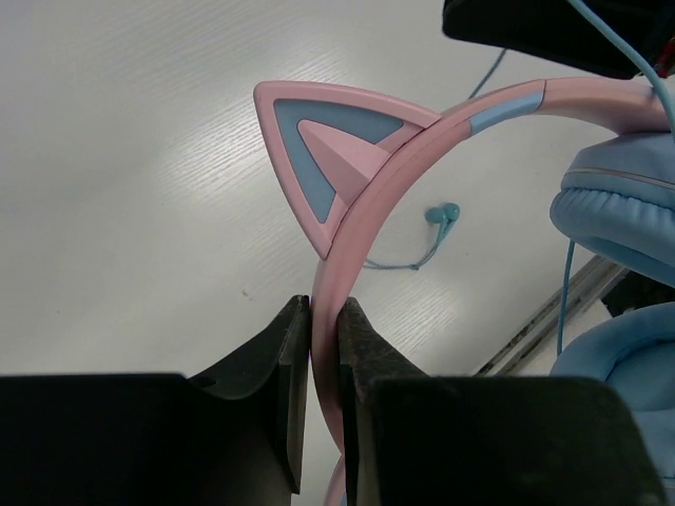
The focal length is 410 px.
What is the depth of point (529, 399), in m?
0.033
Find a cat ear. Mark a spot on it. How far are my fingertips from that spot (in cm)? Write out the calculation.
Where the fingertips would meet: pixel (324, 304), depth ≈ 14.9 cm
Cat ear: pixel (329, 134), depth ≈ 11.7 cm
Forward = object depth - fingertip depth = 11.7 - 14.9 = -3.2 cm
Right of the fingertips ≈ 0.3 cm
Down from the fingertips ≈ -5.2 cm
Distance = sqrt(forward^2 + right^2 + down^2) = sqrt((-3.2)^2 + 0.3^2 + (-5.2)^2) = 6.1 cm
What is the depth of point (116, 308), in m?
0.317
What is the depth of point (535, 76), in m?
0.438
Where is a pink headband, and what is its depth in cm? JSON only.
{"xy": [369, 174], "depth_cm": 11.9}
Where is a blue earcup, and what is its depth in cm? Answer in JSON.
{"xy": [613, 206], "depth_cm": 12.9}
